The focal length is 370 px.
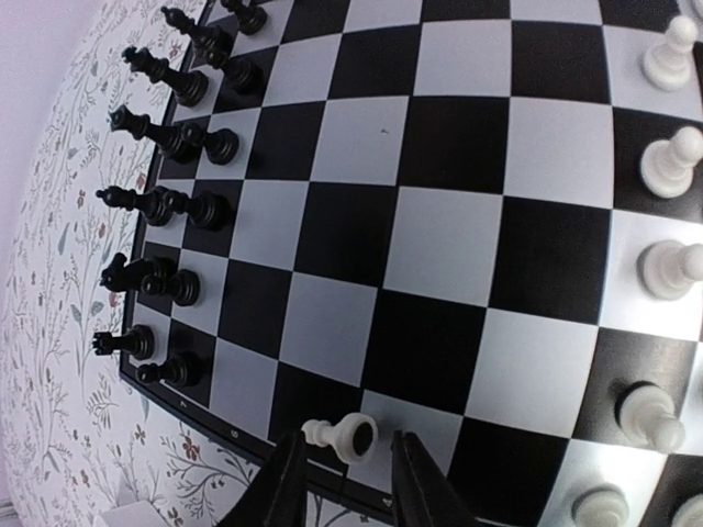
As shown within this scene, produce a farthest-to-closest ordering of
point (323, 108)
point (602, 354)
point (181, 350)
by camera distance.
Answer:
point (181, 350) → point (323, 108) → point (602, 354)

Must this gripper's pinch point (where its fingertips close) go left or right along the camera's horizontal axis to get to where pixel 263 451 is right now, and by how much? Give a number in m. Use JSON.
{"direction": "left", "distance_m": 0.032}

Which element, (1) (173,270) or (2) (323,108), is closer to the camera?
(2) (323,108)

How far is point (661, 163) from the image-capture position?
7.3cm

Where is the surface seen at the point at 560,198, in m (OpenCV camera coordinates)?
(0.058, -0.016, 0.090)

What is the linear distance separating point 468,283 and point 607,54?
0.086 meters

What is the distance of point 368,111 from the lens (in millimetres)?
120

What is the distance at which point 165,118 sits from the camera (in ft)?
0.583

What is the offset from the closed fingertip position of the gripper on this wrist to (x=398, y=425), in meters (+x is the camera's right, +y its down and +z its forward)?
(0.015, -0.002, 0.010)

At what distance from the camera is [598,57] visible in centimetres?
8.6

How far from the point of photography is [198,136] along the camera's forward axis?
154 mm

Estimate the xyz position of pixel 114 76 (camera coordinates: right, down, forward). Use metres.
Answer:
(-0.205, -0.160, 0.259)

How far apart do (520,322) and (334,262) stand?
0.195ft

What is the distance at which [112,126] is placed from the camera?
133 mm

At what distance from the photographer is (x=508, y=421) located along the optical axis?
0.090 meters

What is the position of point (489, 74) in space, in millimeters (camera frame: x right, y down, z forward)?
(44, -58, 102)

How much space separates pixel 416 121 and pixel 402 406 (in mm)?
88

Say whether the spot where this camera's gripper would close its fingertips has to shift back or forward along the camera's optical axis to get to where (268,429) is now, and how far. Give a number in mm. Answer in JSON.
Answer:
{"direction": "forward", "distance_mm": 31}

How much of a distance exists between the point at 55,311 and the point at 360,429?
0.308m

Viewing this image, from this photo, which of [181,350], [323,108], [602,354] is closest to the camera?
[602,354]

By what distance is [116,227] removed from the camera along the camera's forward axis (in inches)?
8.45

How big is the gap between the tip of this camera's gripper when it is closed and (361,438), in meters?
0.006

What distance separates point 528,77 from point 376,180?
5.9cm

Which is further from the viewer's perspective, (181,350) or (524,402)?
(181,350)

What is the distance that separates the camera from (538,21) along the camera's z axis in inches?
3.76

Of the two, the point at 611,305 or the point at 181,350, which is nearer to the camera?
the point at 611,305

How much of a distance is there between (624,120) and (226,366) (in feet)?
0.523
